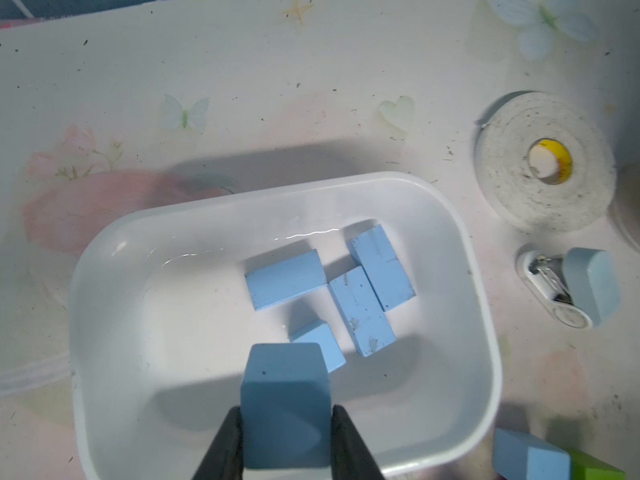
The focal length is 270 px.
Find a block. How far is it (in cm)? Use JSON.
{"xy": [285, 405], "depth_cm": 8.4}
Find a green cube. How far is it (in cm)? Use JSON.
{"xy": [584, 465], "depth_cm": 19.6}
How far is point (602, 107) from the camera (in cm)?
26.2
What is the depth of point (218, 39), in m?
0.256
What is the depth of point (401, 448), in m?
0.162
